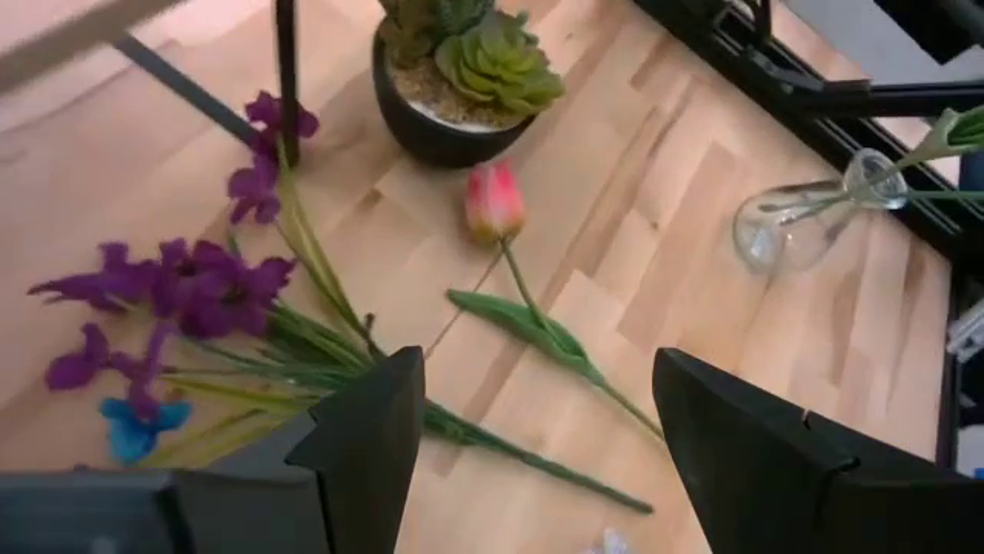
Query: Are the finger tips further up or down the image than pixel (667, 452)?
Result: The finger tips are further up in the image.
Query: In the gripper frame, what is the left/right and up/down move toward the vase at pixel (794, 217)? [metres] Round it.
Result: Move the gripper 0.22 metres right and 0.03 metres down.
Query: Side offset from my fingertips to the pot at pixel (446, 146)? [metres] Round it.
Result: Just about 0.04 metres left.
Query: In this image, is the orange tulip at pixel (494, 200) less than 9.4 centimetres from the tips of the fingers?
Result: No
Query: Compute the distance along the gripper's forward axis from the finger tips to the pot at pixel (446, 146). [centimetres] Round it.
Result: Around 20 centimetres to go.
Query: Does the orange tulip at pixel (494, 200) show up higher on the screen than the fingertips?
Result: Yes.
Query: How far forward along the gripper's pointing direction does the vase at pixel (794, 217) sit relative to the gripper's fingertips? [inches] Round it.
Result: Approx. 11 inches.
